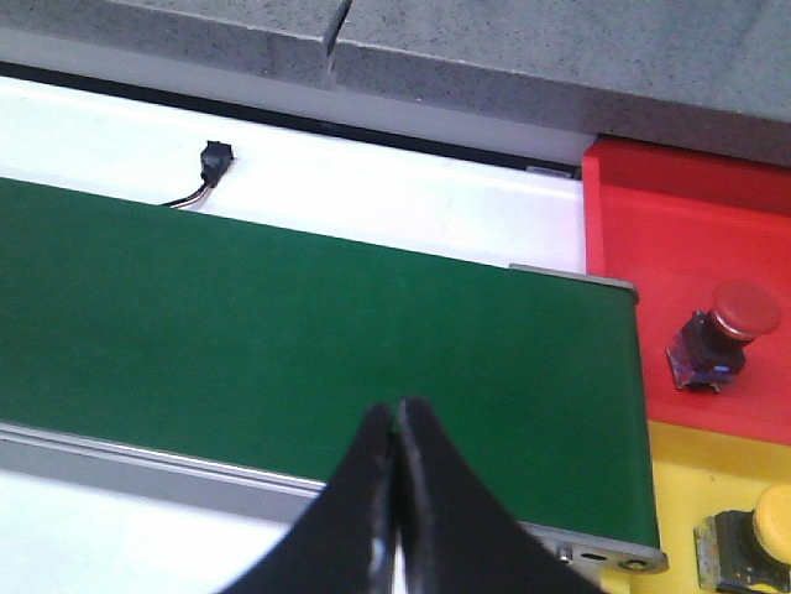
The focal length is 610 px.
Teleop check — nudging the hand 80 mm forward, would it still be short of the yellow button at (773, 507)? yep
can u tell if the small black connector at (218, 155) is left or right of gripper left
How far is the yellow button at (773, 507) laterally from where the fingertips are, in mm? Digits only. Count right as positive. 173
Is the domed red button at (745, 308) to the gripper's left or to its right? right
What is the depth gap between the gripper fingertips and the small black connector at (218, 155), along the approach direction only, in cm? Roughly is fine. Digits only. 40
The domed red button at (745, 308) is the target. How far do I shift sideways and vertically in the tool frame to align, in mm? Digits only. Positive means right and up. [199, -67]
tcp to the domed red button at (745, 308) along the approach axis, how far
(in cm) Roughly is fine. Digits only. 23
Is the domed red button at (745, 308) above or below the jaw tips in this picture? above
